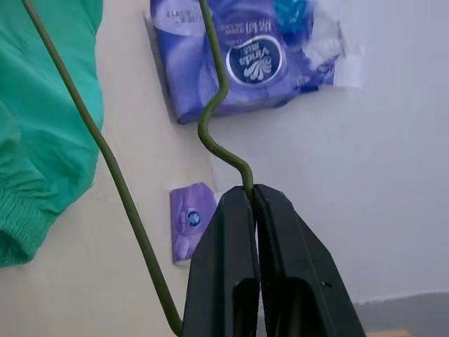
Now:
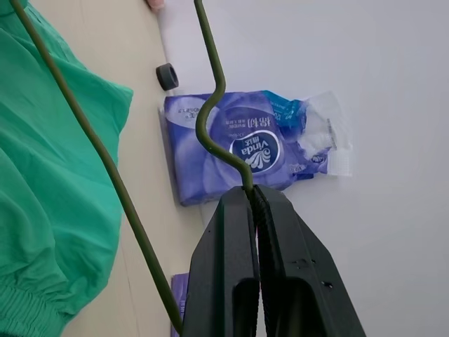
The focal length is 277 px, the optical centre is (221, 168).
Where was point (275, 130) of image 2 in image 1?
[277, 36]
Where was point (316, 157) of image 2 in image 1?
[322, 67]
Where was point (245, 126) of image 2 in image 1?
[243, 31]
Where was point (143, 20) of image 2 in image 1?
out of view
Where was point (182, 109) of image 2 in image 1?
[171, 13]
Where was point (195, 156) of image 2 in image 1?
[189, 67]
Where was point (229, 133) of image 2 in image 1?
[225, 39]
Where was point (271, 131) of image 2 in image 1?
[272, 36]
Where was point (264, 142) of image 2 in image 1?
[264, 50]
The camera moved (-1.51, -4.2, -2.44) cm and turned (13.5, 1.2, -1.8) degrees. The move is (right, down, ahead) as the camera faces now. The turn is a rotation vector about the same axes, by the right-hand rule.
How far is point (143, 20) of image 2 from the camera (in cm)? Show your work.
In image 1: out of view, so can't triangulate
Depth by eye ≈ 69.5 cm
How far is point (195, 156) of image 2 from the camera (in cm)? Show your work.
In image 1: (189, 67)
Lens distortion: small
With the camera's turn undone = (189, 67) rotated by (-13.5, -1.2, 1.8) degrees = (187, 135)
Shift in y = 135 − 156 = -21 px
Pixels from centre = 135 − 168 = -33 px
Depth = (focal length × move down − pixels from centre × move ahead) ÷ shift = (277 × (-4.2) − (-33) × (-2.44)) ÷ (-21) = (-1163.4 − 80.52) ÷ (-21) = -1243.92 ÷ (-21) = 59.2 cm
